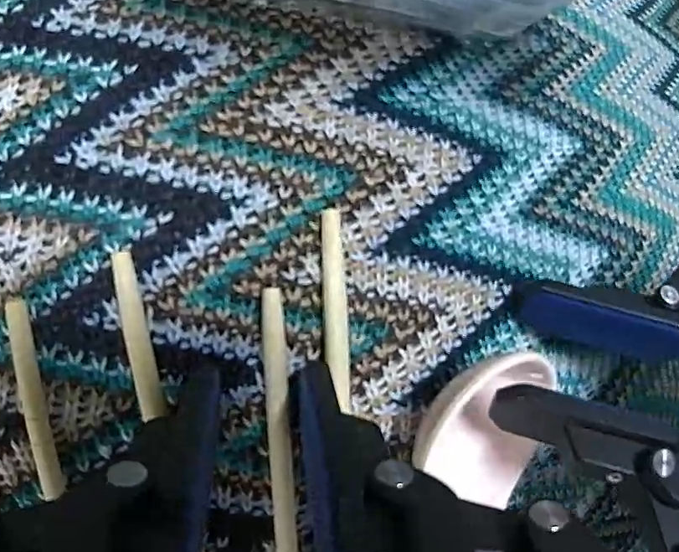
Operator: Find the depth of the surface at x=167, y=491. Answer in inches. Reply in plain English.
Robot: The surface at x=167, y=491 appears at a camera distance of 3in.
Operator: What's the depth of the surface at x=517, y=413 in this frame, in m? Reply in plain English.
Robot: The surface at x=517, y=413 is at a depth of 0.12m.
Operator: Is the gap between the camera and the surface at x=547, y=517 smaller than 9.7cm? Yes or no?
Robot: Yes
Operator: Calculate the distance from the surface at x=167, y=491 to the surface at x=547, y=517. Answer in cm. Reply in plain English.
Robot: As the crow flies, the surface at x=167, y=491 to the surface at x=547, y=517 is 6cm.
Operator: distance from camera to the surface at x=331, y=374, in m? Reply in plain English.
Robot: The surface at x=331, y=374 has a depth from the camera of 0.13m.
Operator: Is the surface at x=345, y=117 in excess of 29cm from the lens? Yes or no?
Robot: No
